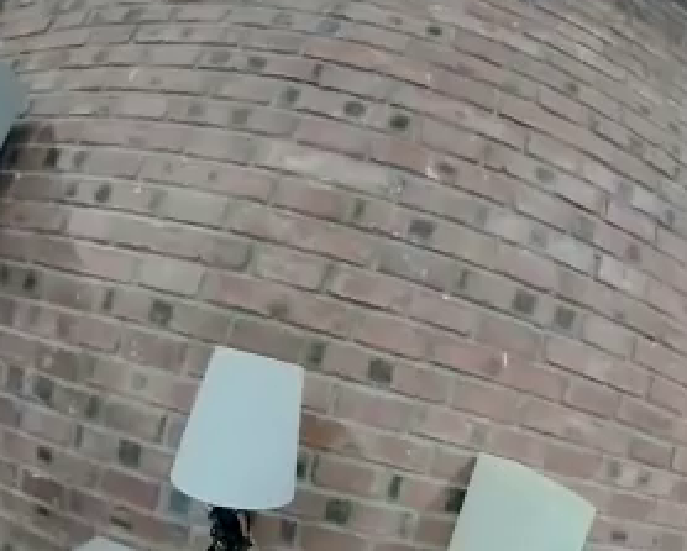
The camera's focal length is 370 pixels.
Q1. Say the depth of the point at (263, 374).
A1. 428 mm

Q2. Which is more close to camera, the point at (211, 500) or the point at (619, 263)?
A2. the point at (211, 500)

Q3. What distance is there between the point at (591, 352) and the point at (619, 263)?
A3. 187 mm

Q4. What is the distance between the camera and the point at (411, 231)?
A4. 630 mm

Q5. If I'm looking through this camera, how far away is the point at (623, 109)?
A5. 703 mm

